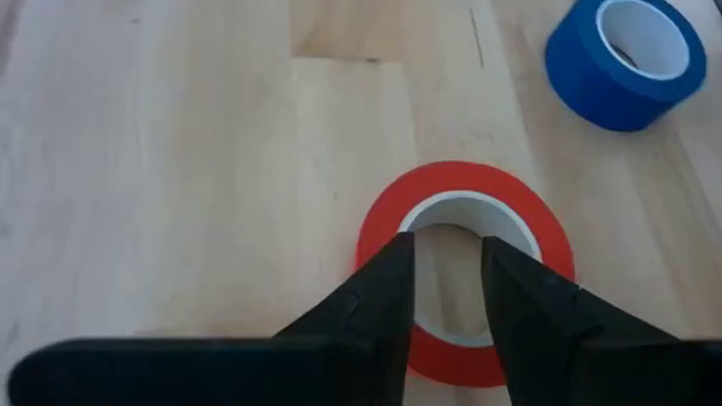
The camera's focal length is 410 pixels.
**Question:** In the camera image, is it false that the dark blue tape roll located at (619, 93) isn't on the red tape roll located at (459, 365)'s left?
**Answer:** no

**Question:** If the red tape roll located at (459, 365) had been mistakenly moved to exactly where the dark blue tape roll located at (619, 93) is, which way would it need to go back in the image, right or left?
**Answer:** left

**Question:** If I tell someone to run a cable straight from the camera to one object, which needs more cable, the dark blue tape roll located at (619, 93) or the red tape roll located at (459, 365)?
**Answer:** the dark blue tape roll

